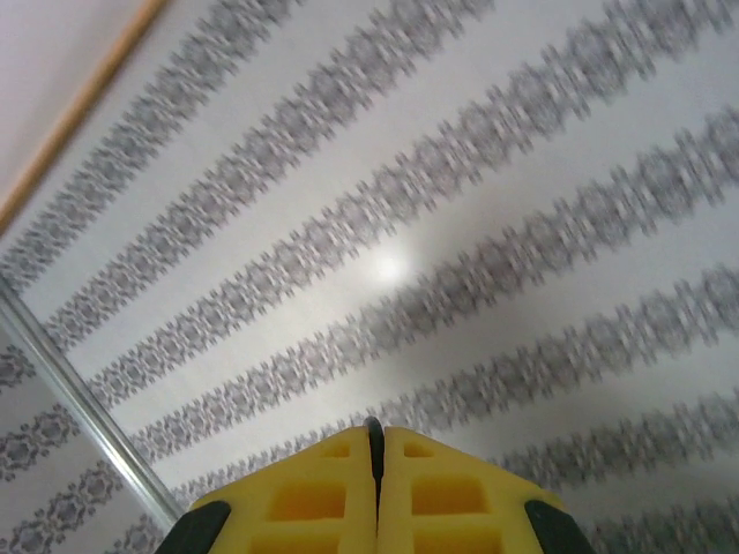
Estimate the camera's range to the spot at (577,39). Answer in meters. ~0.418 m
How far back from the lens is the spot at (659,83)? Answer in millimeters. ~407 mm
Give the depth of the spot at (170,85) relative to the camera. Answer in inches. ~23.2 in
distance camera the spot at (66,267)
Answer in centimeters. ~77.8 cm
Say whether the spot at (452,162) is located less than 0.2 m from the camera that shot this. no
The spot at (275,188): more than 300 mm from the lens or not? yes
